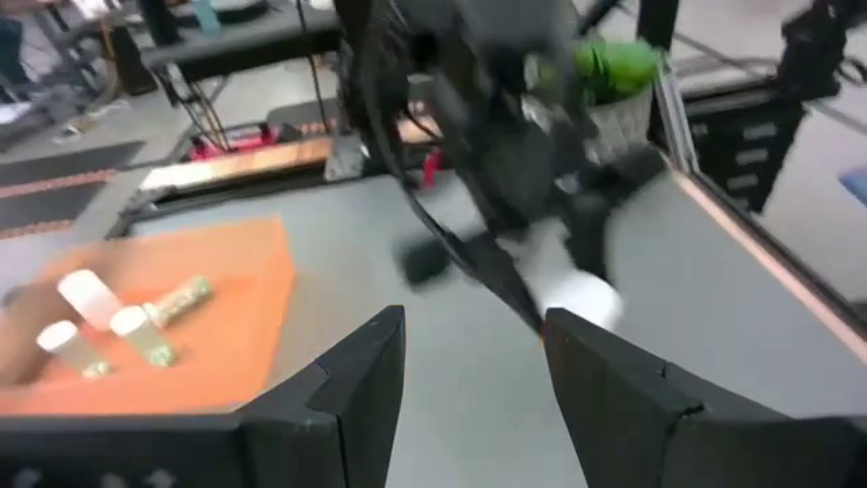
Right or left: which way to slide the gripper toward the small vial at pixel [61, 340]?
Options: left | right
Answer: left
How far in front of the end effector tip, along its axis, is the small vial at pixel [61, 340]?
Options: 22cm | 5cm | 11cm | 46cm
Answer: 22cm
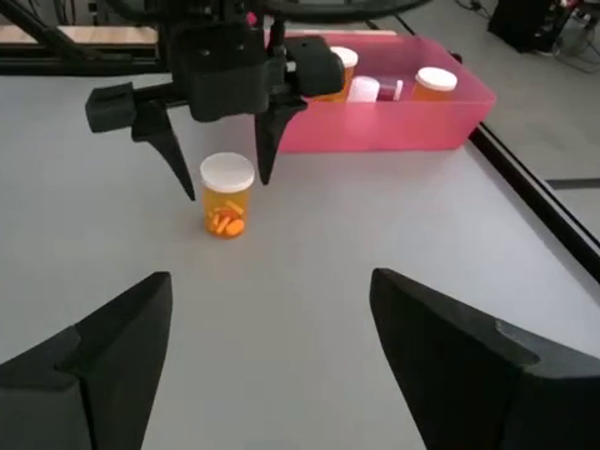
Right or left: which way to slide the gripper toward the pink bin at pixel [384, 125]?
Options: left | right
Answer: right
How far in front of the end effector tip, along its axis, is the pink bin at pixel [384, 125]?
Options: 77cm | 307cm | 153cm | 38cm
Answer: 38cm
